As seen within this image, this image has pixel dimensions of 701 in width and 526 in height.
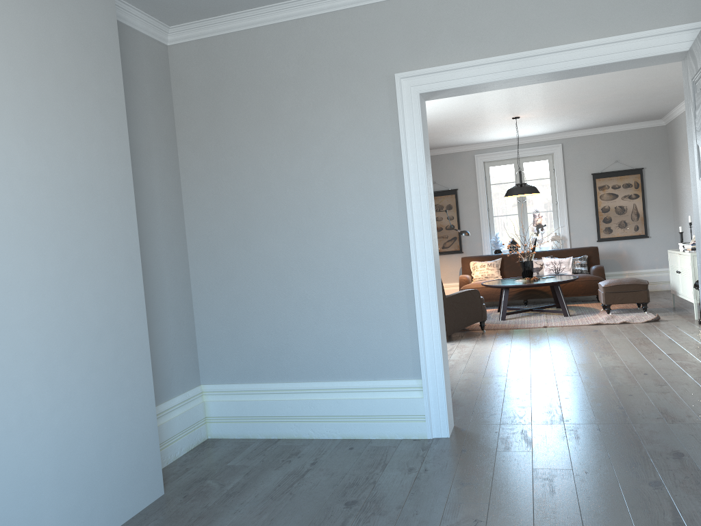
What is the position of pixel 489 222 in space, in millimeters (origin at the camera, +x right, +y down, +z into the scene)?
(2441, -633, 10635)

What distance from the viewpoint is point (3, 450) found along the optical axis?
2260mm

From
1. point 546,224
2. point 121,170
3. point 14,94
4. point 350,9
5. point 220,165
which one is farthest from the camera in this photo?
point 546,224

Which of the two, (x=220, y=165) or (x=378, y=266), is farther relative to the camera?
(x=220, y=165)

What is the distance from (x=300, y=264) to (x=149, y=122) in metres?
1.30

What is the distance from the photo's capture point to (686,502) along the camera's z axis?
2.56 meters

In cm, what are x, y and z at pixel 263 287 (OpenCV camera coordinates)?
(-57, 18, 396)

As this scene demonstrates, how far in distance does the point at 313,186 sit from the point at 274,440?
5.40 ft

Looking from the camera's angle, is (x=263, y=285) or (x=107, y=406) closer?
(x=107, y=406)

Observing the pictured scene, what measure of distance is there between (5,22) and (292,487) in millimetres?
2473

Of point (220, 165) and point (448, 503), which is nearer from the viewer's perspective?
point (448, 503)

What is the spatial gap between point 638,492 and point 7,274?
280 centimetres

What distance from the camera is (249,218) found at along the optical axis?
397cm

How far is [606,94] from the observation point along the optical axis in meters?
7.36

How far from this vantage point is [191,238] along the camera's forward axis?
410 centimetres

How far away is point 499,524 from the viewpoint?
2.52 meters

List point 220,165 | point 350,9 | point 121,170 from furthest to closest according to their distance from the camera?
point 220,165, point 350,9, point 121,170

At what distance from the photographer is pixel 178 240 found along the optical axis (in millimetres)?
4012

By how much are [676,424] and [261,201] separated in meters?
2.84

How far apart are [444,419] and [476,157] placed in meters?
7.59

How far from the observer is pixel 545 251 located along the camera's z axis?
980cm

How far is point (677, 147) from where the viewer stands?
360 inches

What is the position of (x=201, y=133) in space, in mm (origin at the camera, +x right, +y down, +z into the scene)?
(-990, -836, 4035)
